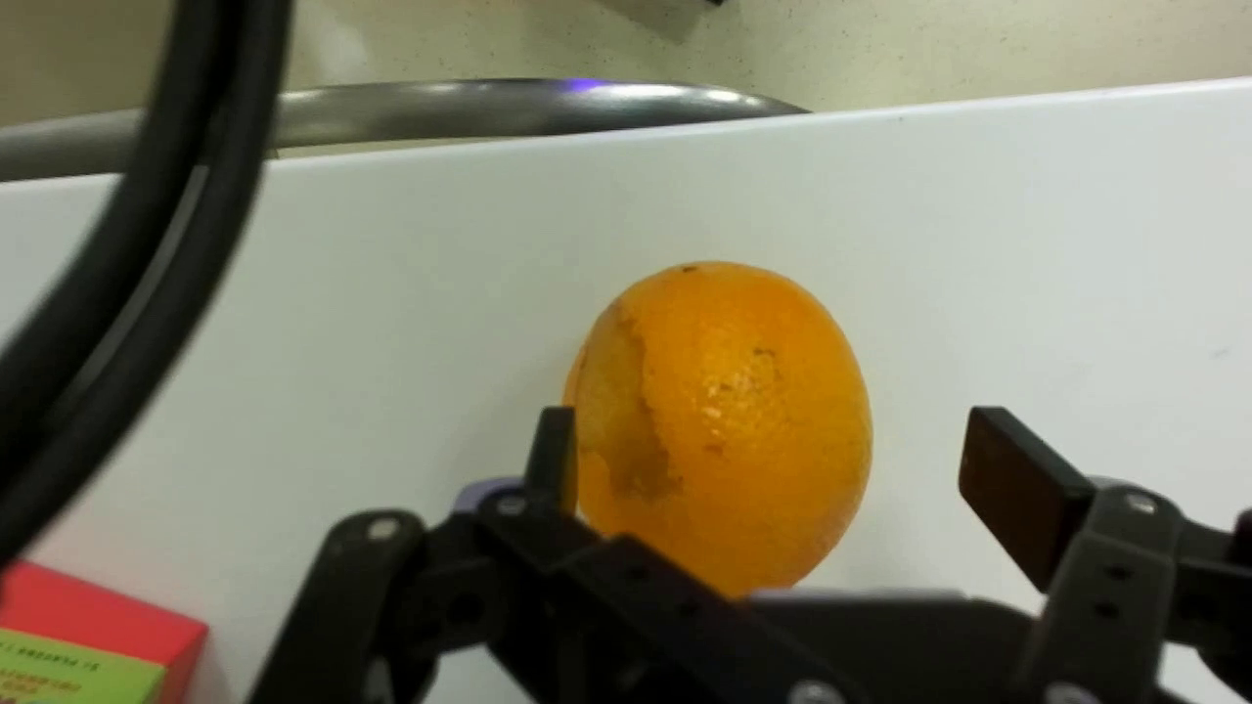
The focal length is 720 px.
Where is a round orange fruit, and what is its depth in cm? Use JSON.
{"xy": [715, 387], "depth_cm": 16.1}
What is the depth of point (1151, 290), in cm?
24.0
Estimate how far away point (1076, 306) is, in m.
0.240
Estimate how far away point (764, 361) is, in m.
0.164
